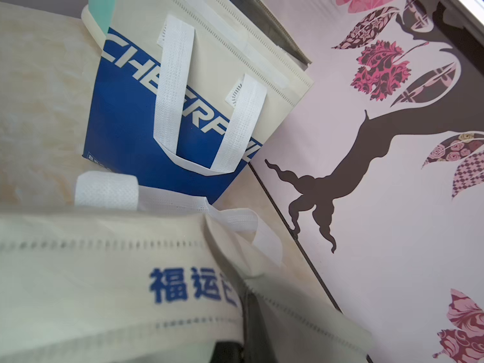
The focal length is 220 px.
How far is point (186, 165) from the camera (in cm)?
24.4
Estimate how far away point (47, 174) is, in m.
0.30
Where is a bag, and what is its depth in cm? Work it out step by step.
Pixel: (191, 102)
Edge pixels: (98, 70), (283, 118)
Apparent size = √((283 - 98)² + (118 - 70)²) = 191 px
Actual size ≈ 20.5 cm
Depth = focal length · actual size / apparent size = 220 · 20.5 / 191 = 23.6 cm
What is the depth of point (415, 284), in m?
0.40
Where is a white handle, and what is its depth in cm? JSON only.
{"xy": [176, 42], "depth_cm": 19.7}
